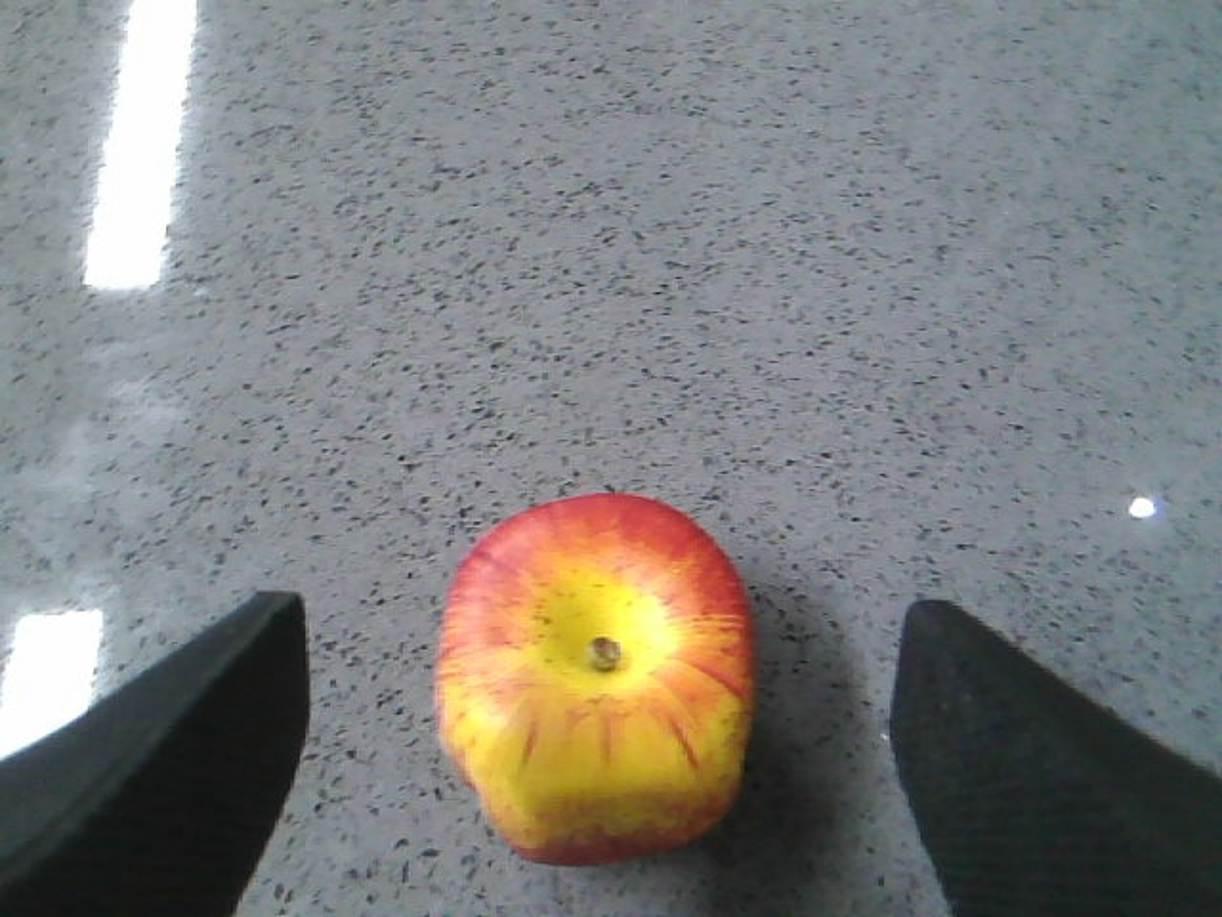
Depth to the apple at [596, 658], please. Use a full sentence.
The distance between the lens and the apple at [596, 658] is 174 mm.
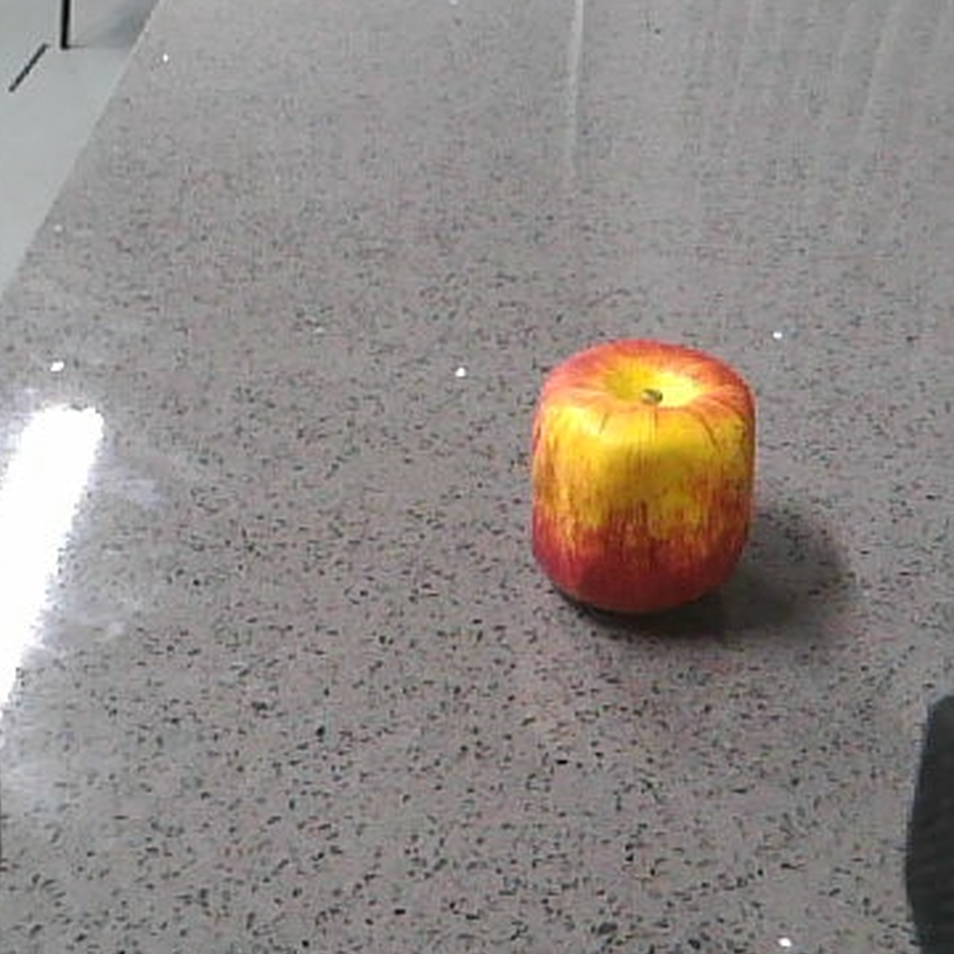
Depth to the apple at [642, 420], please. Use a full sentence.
The distance between the lens and the apple at [642, 420] is 346 mm.
